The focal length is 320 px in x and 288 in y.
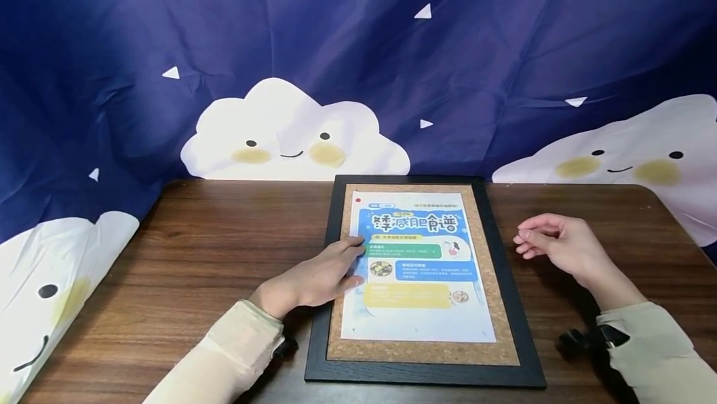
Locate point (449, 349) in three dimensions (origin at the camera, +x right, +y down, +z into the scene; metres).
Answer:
(0.123, 0.220, 0.443)

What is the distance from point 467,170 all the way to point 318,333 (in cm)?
42.4

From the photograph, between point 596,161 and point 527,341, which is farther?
point 596,161

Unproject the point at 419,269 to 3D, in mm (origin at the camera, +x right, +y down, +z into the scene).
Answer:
(100, 122, 529)

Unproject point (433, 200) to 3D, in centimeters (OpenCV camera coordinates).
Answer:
(14.7, -0.4, 62.8)

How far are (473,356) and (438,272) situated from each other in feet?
0.45

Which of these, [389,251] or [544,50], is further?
[389,251]

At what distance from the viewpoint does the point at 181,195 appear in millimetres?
713

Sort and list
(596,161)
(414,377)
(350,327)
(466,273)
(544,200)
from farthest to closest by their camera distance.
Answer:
(544,200) → (596,161) → (466,273) → (350,327) → (414,377)

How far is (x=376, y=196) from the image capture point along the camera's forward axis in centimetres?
64.3

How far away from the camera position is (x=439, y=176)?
2.184ft

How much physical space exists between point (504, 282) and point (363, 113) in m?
0.39

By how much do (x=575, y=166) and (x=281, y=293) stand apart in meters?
0.59

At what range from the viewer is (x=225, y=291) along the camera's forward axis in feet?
1.79

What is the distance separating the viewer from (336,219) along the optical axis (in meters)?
0.61

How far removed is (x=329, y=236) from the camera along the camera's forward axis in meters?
0.58

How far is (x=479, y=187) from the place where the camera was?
645mm

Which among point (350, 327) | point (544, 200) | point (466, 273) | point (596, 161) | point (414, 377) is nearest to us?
point (414, 377)

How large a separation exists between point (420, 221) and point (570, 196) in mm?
336

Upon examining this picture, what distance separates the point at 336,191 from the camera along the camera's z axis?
0.66 m

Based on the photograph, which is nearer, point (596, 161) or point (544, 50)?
point (544, 50)

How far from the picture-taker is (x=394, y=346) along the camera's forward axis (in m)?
0.45

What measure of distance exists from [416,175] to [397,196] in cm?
7.2
